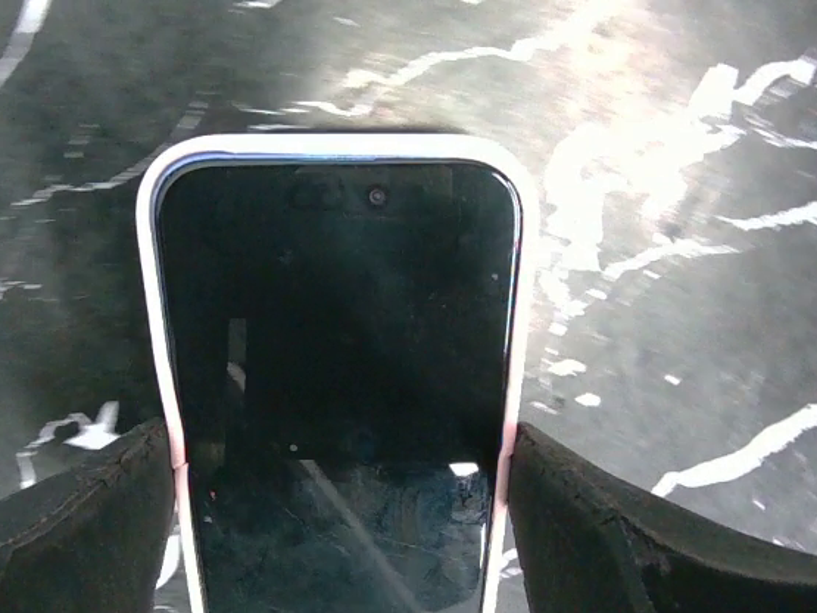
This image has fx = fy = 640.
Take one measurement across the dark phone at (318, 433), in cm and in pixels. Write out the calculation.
True span ≈ 7.0 cm
Endpoints: (184, 432), (501, 436)
Apparent span = √((501 − 184)² + (436 − 432)²) = 317 px
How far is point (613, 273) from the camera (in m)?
0.148
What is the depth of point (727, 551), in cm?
7.5
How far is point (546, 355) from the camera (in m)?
0.154
